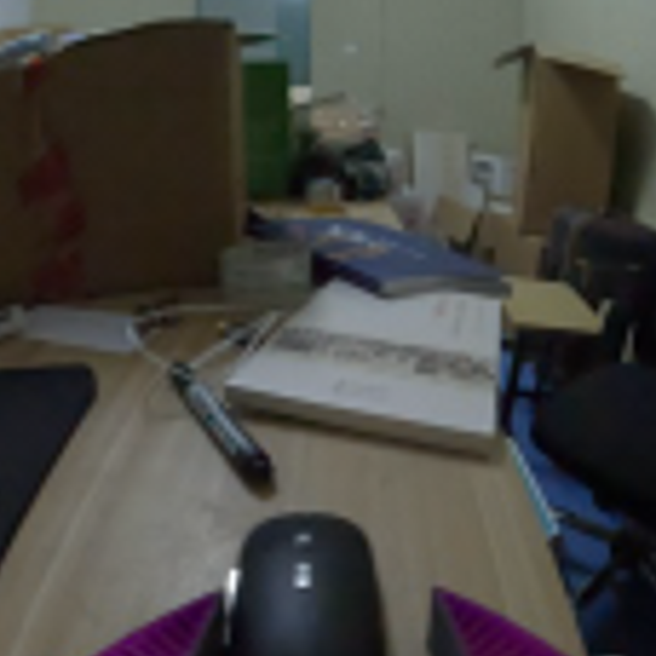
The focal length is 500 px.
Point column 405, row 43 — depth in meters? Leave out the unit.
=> 3.21
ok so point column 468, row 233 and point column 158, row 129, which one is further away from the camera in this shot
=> point column 468, row 233
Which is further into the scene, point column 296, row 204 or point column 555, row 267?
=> point column 555, row 267
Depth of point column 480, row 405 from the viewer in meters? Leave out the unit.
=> 0.31
